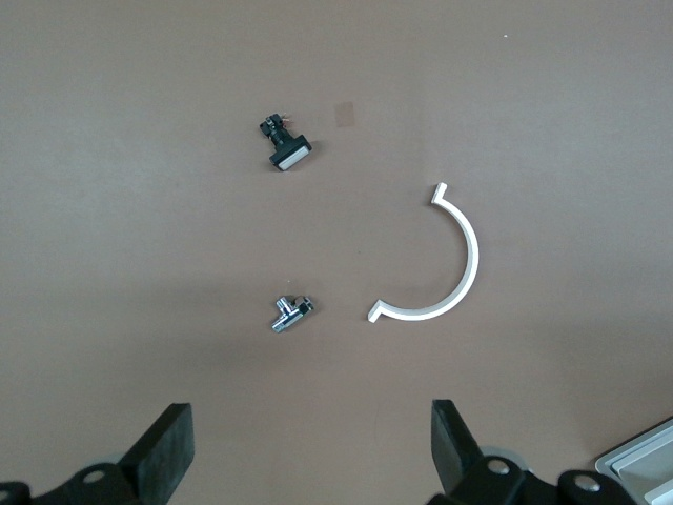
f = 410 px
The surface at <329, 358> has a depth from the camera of 0.549 meters.
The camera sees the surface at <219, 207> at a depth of 0.533 meters.
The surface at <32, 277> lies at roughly 0.557 meters from the camera.
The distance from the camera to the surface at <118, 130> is 0.528 meters.
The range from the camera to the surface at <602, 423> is 0.540 meters.
